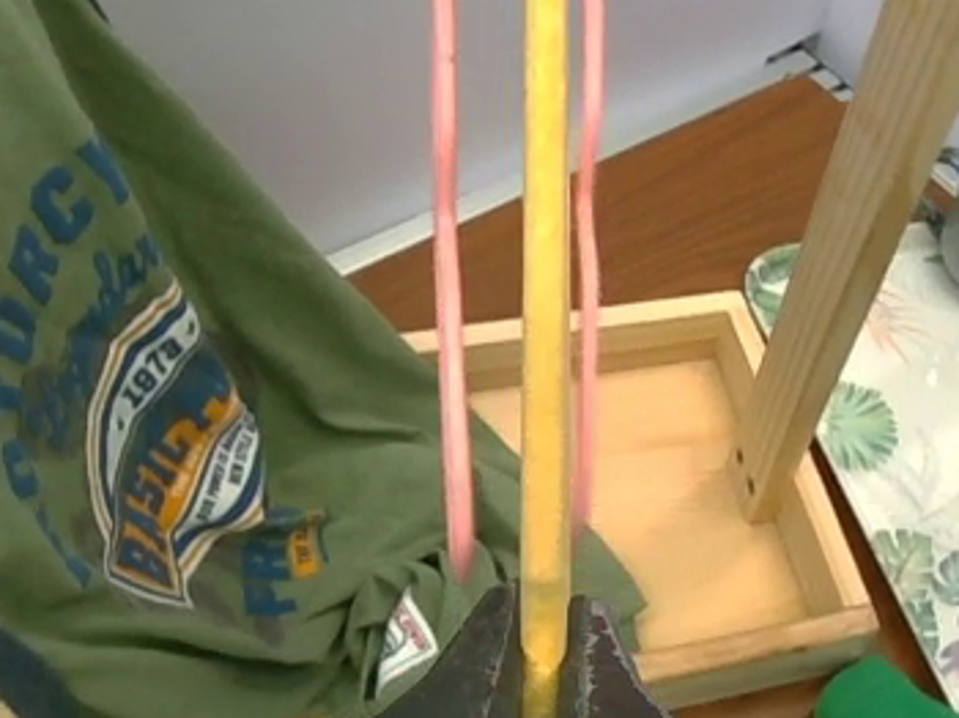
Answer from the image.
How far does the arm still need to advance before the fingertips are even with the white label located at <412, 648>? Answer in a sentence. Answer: The approach-axis offset between the TCP and the white label located at <412, 648> is 17 cm.
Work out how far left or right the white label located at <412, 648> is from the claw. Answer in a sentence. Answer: The TCP must translate sideways to align with the white label located at <412, 648>, by 8 cm left.
